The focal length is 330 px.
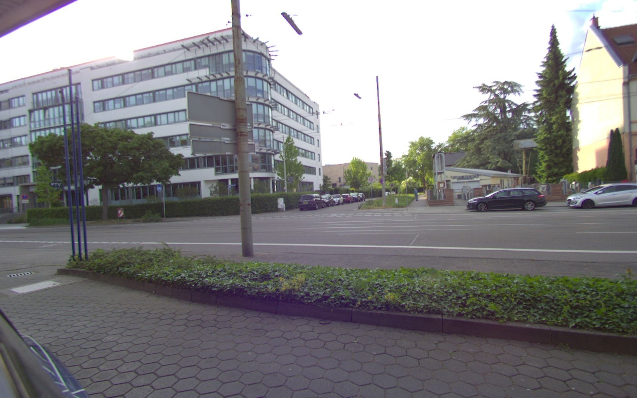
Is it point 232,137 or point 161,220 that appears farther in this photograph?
point 161,220

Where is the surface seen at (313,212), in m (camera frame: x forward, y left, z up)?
(32.82, 0.01, -1.38)

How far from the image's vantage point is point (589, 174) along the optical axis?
2999cm

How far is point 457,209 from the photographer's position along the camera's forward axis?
26.1 m

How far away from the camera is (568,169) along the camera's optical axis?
3829cm

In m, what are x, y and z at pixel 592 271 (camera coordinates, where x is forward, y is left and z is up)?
(6.14, -5.18, -1.32)

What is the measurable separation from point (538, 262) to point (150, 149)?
3211cm

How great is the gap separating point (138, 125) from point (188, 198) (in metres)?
14.1

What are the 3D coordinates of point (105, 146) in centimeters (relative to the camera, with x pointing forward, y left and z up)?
(2952, 1861, 445)

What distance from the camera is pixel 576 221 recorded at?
13612mm

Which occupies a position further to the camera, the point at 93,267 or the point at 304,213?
the point at 304,213

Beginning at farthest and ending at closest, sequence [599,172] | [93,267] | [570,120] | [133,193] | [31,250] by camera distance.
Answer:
[133,193] → [570,120] → [599,172] → [31,250] → [93,267]

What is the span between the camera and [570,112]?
124 ft

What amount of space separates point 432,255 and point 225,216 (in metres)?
26.3

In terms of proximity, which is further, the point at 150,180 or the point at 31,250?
the point at 150,180

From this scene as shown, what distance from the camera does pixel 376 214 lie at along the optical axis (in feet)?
83.1

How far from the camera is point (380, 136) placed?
30.5 metres

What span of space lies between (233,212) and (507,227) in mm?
24516

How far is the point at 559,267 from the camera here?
21.4 ft

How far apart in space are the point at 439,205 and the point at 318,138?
1915 inches

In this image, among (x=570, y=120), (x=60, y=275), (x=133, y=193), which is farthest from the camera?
(x=133, y=193)

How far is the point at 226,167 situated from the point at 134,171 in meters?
12.0

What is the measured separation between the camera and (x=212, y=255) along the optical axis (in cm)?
1024
